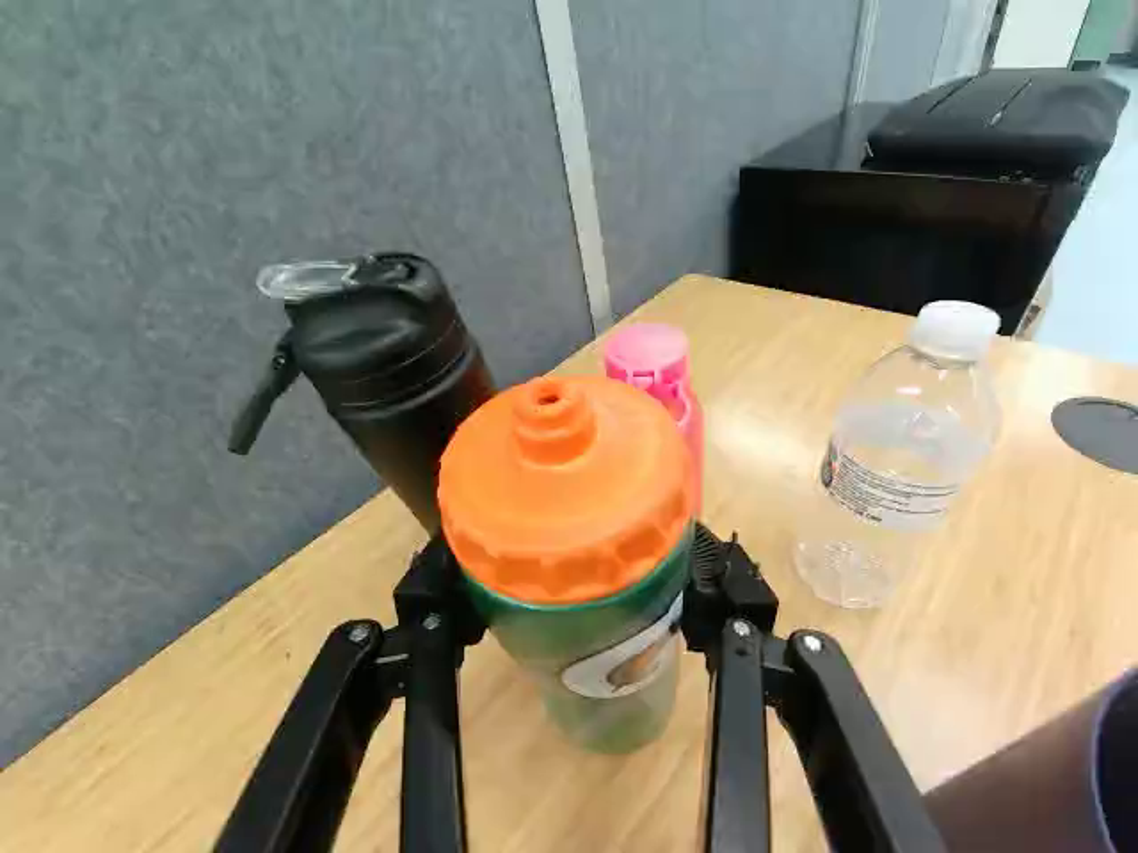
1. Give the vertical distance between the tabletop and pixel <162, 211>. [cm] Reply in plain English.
It's 27.2 cm up.
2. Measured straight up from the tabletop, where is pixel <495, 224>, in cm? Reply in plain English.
It's 17.5 cm up.
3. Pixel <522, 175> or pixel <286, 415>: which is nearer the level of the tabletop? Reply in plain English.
Pixel <286, 415> is lower.
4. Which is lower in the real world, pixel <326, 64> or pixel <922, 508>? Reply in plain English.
Pixel <922, 508> is lower.
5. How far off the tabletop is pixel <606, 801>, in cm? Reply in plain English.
It's 0.0 cm up.
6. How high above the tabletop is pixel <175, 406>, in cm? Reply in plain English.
Its height is 15.8 cm.
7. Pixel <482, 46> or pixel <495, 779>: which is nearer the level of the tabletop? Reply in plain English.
Pixel <495, 779> is lower.
